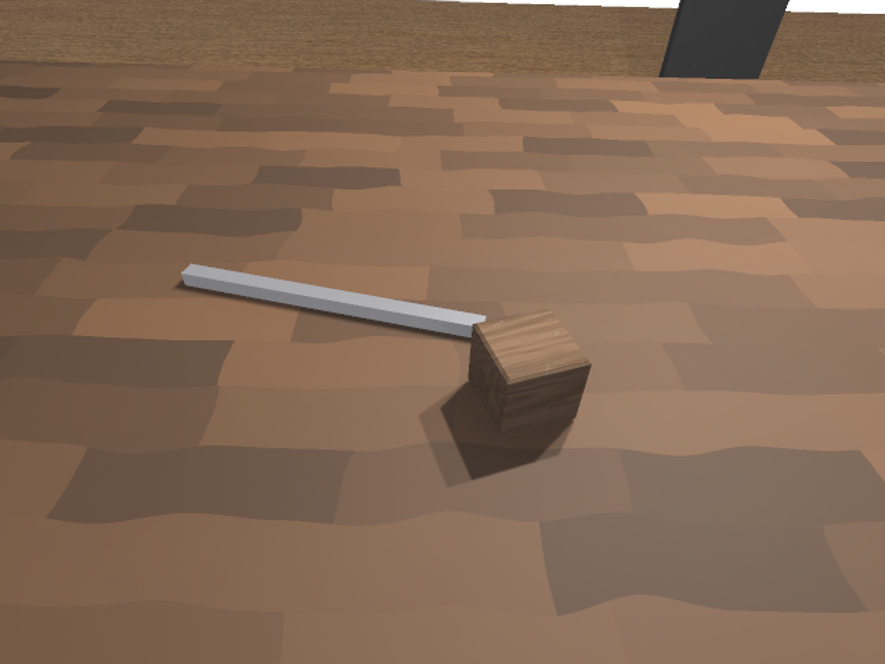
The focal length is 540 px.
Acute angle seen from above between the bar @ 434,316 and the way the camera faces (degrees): 78 degrees
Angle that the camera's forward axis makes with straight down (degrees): 48 degrees
